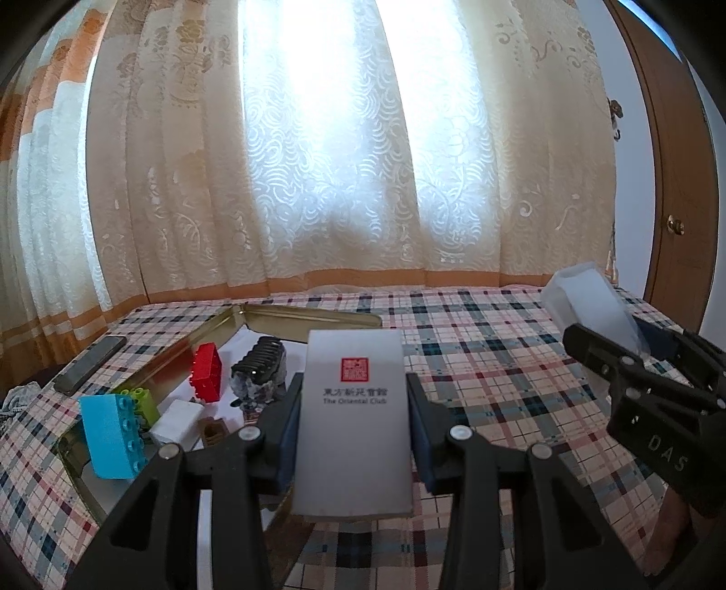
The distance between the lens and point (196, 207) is 0.42 m.
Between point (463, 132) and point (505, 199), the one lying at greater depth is point (505, 199).
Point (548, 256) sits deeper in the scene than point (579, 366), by 0.20 m.
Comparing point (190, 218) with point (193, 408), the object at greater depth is point (190, 218).
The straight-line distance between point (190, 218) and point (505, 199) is 0.57 m.
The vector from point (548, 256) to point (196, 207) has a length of 0.67 m.
